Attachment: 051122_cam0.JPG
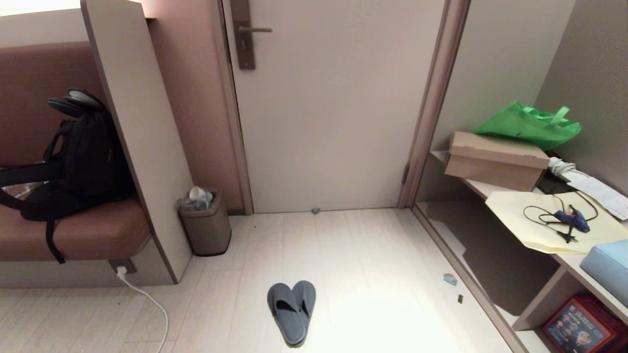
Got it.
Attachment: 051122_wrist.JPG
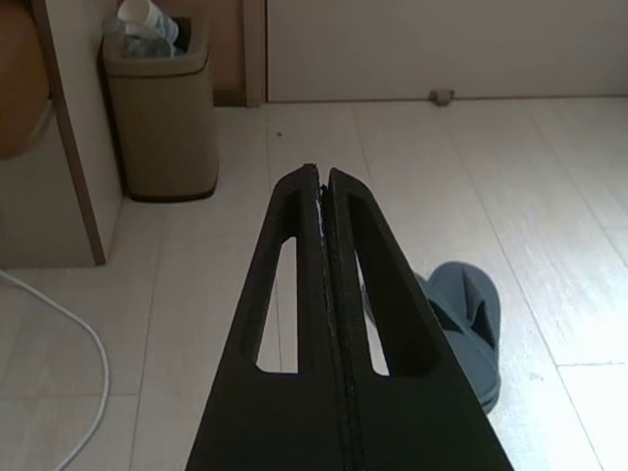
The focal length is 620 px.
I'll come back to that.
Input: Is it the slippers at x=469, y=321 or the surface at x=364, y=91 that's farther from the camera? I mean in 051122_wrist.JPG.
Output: The surface at x=364, y=91.
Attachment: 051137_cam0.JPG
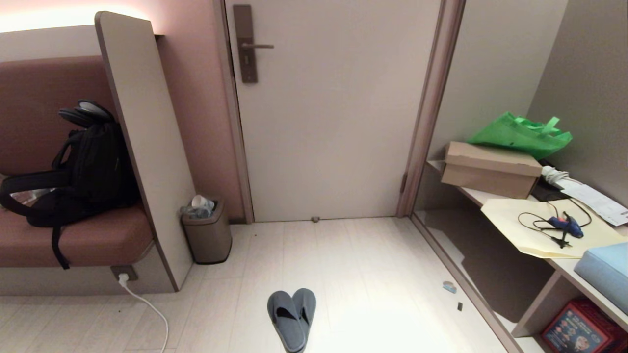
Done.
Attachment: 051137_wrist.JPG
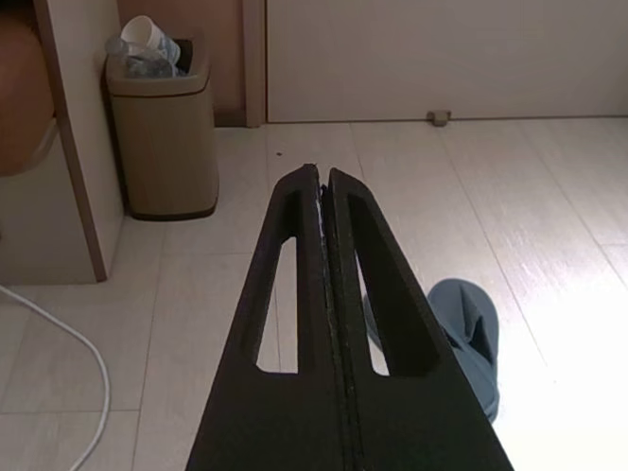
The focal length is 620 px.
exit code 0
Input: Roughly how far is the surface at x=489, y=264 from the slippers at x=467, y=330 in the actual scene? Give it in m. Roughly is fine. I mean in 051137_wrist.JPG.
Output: 0.20 meters.
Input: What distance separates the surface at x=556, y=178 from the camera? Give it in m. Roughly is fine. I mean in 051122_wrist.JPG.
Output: 1.23 meters.
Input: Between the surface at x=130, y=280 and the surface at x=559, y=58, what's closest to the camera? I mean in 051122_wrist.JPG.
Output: The surface at x=130, y=280.
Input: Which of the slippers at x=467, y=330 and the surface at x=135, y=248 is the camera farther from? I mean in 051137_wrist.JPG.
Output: The surface at x=135, y=248.
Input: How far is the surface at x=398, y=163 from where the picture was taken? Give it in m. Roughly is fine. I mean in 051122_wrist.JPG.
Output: 1.25 meters.
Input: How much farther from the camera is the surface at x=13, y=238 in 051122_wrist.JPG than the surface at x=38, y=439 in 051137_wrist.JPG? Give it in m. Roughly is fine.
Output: 0.15 meters.
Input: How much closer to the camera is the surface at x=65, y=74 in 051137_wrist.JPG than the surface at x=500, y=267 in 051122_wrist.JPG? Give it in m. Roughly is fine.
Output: 0.25 meters.
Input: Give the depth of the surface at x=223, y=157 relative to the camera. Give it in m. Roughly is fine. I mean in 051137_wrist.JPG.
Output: 1.30 meters.
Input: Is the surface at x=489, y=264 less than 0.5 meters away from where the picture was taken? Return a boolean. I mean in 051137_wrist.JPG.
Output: False
